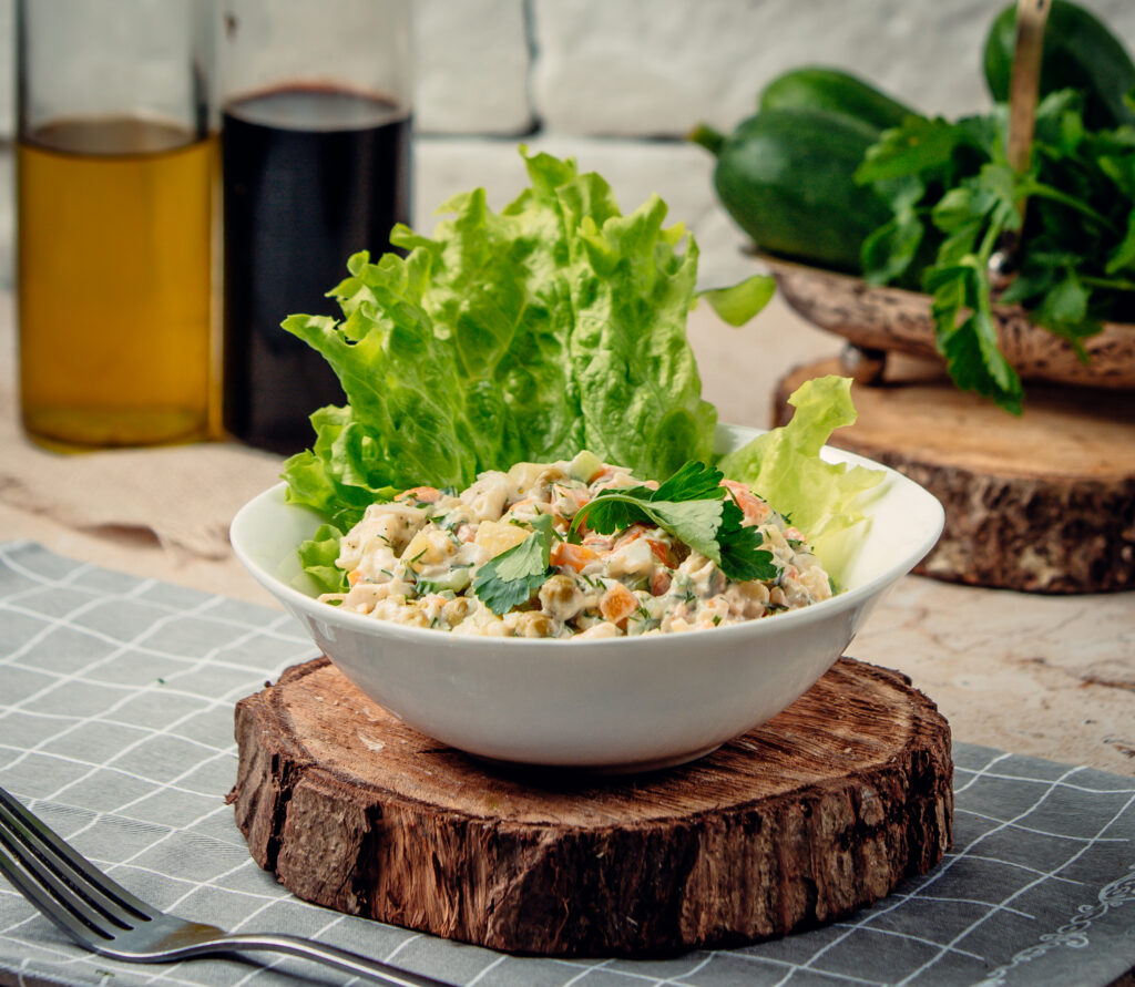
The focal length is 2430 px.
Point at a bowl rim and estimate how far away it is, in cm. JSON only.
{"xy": [593, 644], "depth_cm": 57.3}
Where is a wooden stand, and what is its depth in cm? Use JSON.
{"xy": [586, 830], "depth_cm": 60.0}
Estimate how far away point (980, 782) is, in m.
0.713
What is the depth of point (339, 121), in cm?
95.1
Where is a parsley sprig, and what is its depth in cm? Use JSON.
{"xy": [623, 510], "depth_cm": 62.3}
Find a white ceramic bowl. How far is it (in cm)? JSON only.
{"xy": [594, 675], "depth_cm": 58.2}
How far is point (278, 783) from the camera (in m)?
0.637
